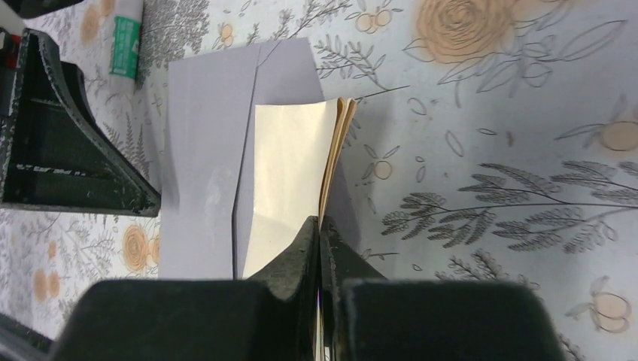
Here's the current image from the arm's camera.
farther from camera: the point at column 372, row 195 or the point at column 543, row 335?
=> point at column 372, row 195
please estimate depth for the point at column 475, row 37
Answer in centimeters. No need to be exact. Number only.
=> 14
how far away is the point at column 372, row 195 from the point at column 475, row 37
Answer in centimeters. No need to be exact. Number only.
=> 8
